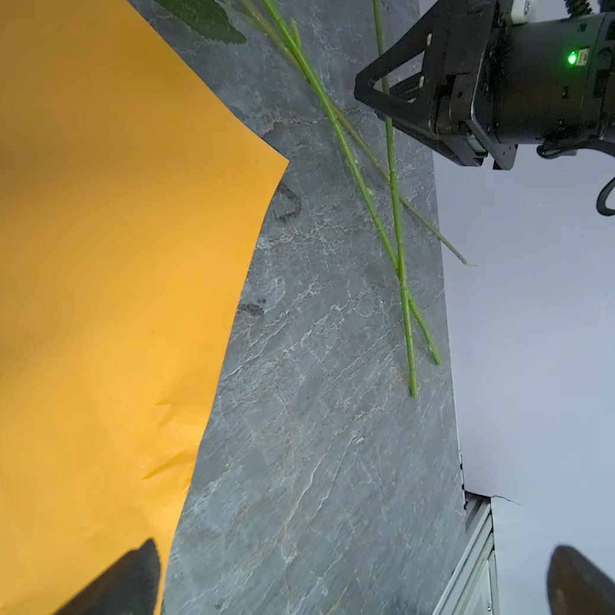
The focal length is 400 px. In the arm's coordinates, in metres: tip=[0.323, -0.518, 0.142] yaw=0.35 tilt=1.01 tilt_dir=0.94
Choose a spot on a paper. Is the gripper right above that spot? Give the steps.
Paper: pixel (23, 187)
Going straight down, the gripper lands at: (111, 483)
Error right in the image: about -0.031 m
Error up in the image: about 0.104 m
Image right, in the arm's axes = (cos(yaw), sin(yaw)) = (cos(0.35), sin(0.35)) = (0.939, 0.343)
Image up, in the arm's axes = (-sin(yaw), cos(yaw)) = (-0.343, 0.939)
Move = error right * image right + error up * image up = -0.031 * (0.939, 0.343) + 0.104 * (-0.343, 0.939) = (-0.065, 0.087) m
Goal = tip + move = (0.323, -0.518) + (-0.065, 0.087) = (0.258, -0.431) m
Length of the move = sqrt((-0.065)^2 + 0.087^2) = 0.109 m
Lined up (within 0.02 m)? 0.109 >= 0.02, so no
